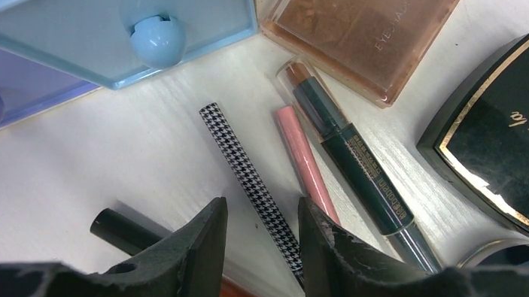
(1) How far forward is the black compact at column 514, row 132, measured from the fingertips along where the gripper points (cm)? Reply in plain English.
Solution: Around 1.0 cm forward.
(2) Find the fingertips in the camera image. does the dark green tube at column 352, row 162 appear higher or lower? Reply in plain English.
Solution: The dark green tube at column 352, row 162 is higher in the camera image.
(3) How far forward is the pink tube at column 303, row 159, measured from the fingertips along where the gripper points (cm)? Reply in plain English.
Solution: Around 1.3 cm forward.
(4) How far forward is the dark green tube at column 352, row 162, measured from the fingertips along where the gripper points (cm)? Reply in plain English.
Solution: Around 0.8 cm forward.
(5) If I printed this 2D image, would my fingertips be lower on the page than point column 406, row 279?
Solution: No.
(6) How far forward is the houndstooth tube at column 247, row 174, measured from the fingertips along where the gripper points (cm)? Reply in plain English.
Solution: Around 1.1 cm forward.
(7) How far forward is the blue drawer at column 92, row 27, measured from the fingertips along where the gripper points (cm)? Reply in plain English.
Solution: Around 1.7 cm forward.
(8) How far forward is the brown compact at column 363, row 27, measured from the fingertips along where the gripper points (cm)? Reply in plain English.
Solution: Around 5.6 cm forward.
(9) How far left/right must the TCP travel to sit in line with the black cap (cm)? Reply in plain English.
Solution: Roughly 6.3 cm to the left.
